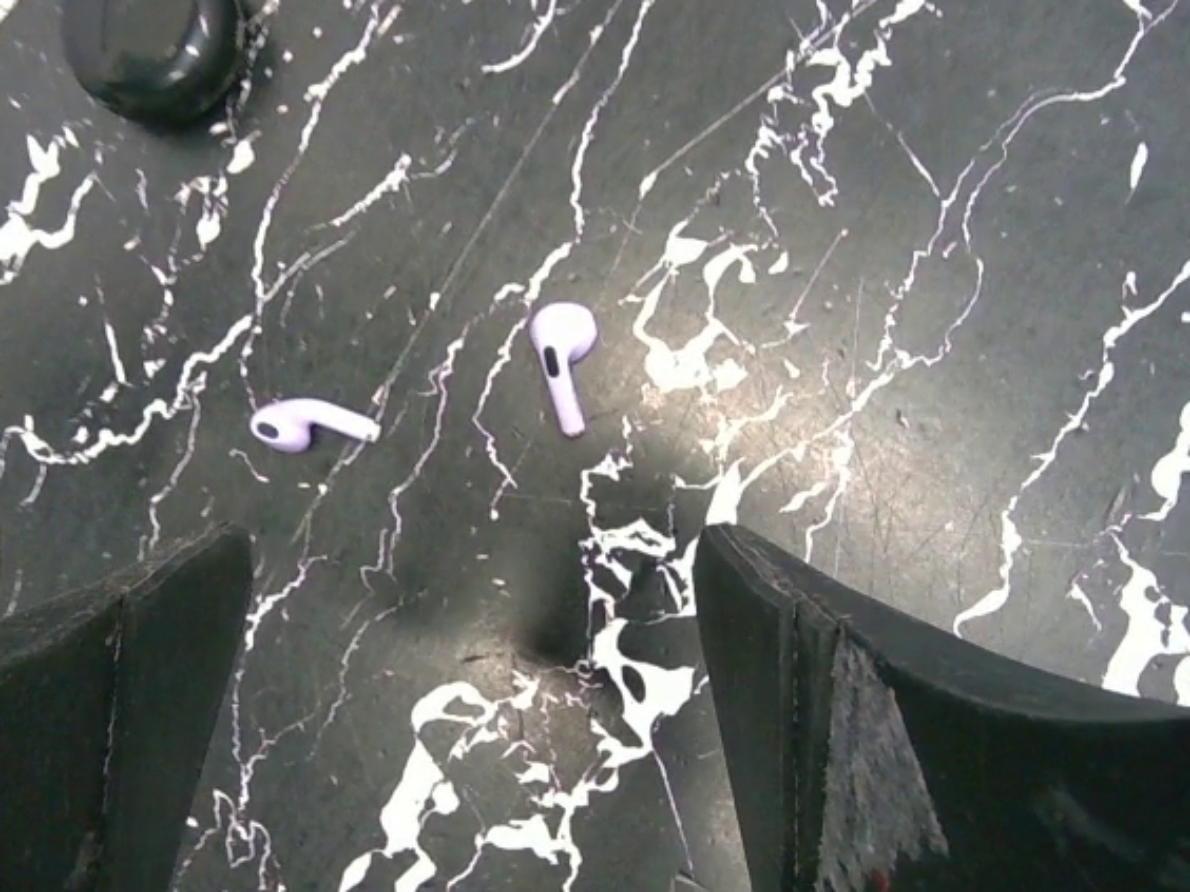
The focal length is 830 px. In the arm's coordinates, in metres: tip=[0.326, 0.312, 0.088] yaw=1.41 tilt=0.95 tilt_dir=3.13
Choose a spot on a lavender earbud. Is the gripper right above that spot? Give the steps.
Lavender earbud: at (564, 332)
Going straight down, the gripper lands at: (531, 524)
Offset right in the image ≈ 0.010 m
Offset up in the image ≈ 0.048 m
Image right, in the arm's axes = (cos(yaw), sin(yaw)) = (cos(1.41), sin(1.41)) = (0.160, 0.987)
Image up, in the arm's axes = (-sin(yaw), cos(yaw)) = (-0.987, 0.160)
Move = offset right × image right + offset up × image up = 0.010 × (0.160, 0.987) + 0.048 × (-0.987, 0.160) = (-0.046, 0.018) m
Target = tip + move = (0.326, 0.312) + (-0.046, 0.018) = (0.280, 0.330) m
Length of the move = √((-0.046)² + 0.018²) = 0.049 m
Lined up (within 0.02 m)? 0.049 ≥ 0.02, so no
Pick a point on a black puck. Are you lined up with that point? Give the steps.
Black puck: at (157, 26)
Going straight down, the gripper lands at: (531, 524)
Offset right in the image ≈ -0.094 m
Offset up in the image ≈ 0.129 m
Image right, in the arm's axes = (cos(yaw), sin(yaw)) = (cos(1.41), sin(1.41)) = (0.160, 0.987)
Image up, in the arm's axes = (-sin(yaw), cos(yaw)) = (-0.987, 0.160)
Move = offset right × image right + offset up × image up = -0.094 × (0.160, 0.987) + 0.129 × (-0.987, 0.160) = (-0.142, -0.072) m
Target = tip + move = (0.326, 0.312) + (-0.142, -0.072) = (0.184, 0.240) m
Length of the move = √((-0.142)² + (-0.072)²) = 0.159 m
Lined up (within 0.02 m)? 0.159 ≥ 0.02, so no
